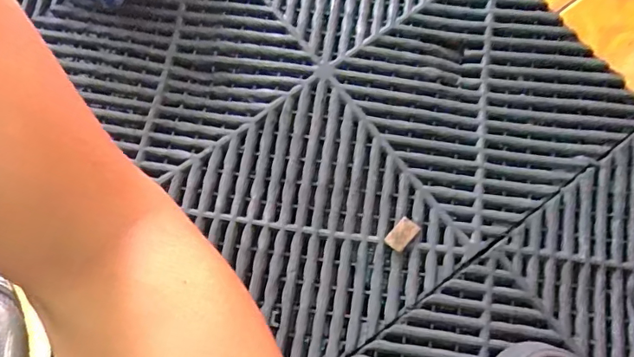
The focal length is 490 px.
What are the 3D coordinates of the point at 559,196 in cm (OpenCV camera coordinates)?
(19.8, 1.5, 39.7)

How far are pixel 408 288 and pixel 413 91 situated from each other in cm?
16.8

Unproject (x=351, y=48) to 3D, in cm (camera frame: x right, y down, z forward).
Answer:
(3.1, -11.6, 43.6)

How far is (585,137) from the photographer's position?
406mm

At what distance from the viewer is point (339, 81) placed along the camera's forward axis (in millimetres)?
428

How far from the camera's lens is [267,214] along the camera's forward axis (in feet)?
1.34

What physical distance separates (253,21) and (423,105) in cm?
17.2

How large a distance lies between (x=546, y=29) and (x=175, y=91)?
334mm

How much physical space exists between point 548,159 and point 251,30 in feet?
0.92

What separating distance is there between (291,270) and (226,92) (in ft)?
0.55

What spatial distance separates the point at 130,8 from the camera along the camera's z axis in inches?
17.65

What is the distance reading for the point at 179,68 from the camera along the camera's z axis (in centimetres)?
43.9

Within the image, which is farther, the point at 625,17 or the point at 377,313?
the point at 625,17

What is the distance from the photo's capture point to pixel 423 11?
442 mm

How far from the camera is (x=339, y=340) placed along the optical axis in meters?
0.38

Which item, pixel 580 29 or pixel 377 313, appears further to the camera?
pixel 580 29

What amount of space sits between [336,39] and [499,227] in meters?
0.21

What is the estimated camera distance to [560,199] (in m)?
0.40

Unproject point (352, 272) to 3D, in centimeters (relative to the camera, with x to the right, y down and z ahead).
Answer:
(2.9, 7.6, 39.5)

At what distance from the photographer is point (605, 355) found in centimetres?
37.2
